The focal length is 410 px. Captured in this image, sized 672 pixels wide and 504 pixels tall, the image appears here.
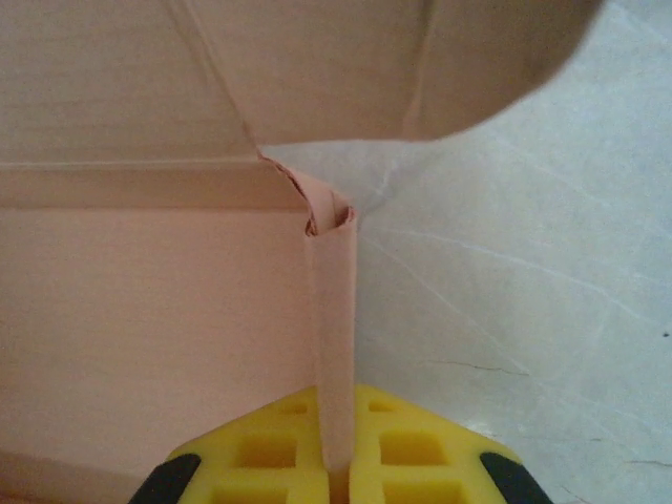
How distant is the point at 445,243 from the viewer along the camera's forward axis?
0.102m

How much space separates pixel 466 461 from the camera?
0.061 m

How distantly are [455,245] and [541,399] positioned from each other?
1.77 inches

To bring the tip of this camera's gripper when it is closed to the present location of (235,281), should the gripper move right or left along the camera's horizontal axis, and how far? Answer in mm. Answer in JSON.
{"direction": "left", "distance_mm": 25}

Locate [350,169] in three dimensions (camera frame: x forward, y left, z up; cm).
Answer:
(10.3, -0.5, 2.1)

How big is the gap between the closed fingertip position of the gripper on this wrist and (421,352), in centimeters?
2.8

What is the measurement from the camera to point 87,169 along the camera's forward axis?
103mm

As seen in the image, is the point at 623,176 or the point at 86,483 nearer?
the point at 623,176

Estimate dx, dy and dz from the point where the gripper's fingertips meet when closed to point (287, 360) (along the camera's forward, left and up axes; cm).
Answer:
(1.2, 1.3, 0.8)

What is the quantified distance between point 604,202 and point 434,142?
0.041 meters

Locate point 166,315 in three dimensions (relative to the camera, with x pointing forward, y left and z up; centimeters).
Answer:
(10.8, 4.3, -1.6)

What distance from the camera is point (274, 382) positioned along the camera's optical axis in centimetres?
10.7

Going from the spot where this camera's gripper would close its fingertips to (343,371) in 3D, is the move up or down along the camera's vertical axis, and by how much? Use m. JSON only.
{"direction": "up", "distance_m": 0.018}

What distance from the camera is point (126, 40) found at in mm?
99

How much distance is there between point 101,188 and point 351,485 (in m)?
0.092

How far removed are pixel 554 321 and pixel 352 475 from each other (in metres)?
0.068

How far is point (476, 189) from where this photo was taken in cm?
9.9

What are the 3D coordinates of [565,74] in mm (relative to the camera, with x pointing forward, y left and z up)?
(91, -52, 40)

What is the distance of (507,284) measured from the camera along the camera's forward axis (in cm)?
10.0

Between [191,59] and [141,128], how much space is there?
21 mm

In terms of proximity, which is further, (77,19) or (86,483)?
(86,483)

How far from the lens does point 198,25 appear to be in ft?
0.320

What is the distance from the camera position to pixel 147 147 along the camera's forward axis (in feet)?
0.334

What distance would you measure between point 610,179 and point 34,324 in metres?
0.157

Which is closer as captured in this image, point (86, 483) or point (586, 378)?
point (586, 378)
